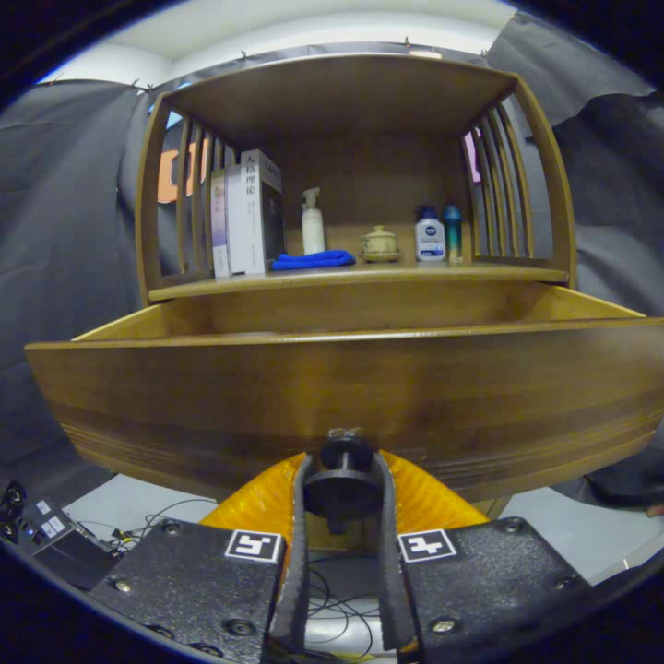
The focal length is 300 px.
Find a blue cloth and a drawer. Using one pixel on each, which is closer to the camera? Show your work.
Blue cloth: at (328, 259), depth ≈ 48.1 cm
Drawer: at (505, 379), depth ≈ 13.9 cm
Compare the depths: 13.9 < 48.1
Closer: drawer
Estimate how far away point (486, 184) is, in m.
0.44
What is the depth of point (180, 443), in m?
0.15
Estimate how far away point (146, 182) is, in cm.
26.9
